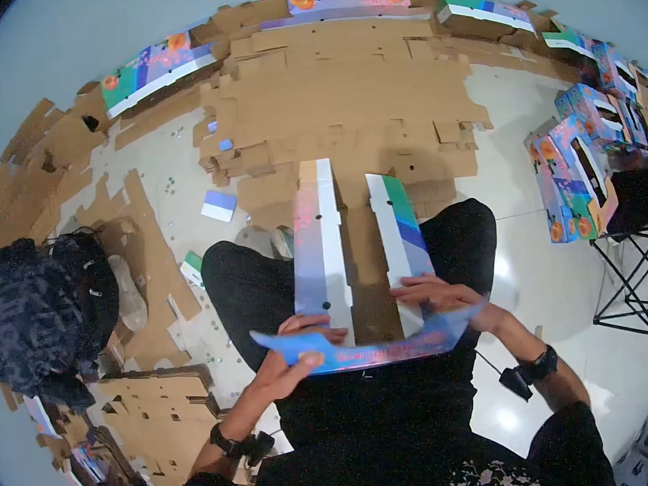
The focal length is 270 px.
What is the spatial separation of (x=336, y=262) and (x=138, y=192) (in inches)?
33.11

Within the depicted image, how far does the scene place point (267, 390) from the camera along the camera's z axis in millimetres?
333

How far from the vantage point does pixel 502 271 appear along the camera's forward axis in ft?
2.598

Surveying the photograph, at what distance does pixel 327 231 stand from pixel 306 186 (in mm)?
152

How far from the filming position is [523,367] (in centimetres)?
30.5

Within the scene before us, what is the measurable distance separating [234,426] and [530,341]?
0.472m

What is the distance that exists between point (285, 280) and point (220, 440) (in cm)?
36.1

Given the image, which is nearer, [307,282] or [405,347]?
[405,347]

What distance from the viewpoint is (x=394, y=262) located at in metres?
0.450

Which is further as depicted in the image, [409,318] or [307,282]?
[307,282]

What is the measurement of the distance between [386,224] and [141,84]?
93.2 centimetres

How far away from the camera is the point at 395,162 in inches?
27.36

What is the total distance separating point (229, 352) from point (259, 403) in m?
0.508

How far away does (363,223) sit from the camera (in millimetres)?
662

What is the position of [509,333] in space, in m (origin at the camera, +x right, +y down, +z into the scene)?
(0.279, 0.135, 0.321)

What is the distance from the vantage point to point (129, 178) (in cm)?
84.1

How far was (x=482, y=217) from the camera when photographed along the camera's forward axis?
540 millimetres

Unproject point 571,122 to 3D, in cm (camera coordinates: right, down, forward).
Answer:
(86.4, -44.4, 57.6)

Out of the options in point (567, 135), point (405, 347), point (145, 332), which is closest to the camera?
point (405, 347)

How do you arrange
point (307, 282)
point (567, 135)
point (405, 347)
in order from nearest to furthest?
point (405, 347) < point (307, 282) < point (567, 135)

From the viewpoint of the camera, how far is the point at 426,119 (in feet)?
2.253

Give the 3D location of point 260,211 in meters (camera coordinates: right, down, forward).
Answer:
(-0.186, -0.092, 0.777)

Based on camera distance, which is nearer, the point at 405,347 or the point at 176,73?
the point at 405,347
